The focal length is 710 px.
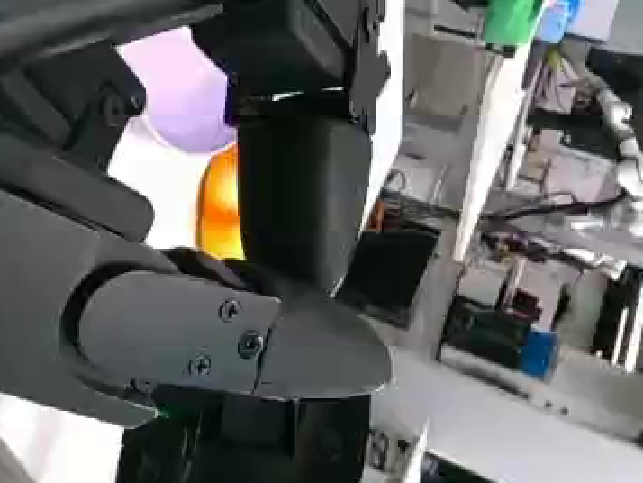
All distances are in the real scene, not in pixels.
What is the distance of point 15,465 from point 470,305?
173.69 inches

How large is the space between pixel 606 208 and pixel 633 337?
2424mm

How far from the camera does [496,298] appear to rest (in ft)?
15.016

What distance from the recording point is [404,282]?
2955 millimetres

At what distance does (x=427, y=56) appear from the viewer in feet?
11.084

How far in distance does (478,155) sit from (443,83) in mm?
2481

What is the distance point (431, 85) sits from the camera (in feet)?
12.043

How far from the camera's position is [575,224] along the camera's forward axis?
8.483 feet

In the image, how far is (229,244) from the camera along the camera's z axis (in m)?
0.435

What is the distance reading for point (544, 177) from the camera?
152.65 inches

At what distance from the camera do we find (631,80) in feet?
9.454

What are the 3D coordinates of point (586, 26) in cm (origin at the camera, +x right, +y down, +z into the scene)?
(95.2, -77.9, 254.6)

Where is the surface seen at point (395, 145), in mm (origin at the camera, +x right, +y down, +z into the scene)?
(93, -124, 907)

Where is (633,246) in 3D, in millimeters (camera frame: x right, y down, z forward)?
(1089, 12, 2560)

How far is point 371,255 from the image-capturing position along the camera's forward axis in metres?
3.010
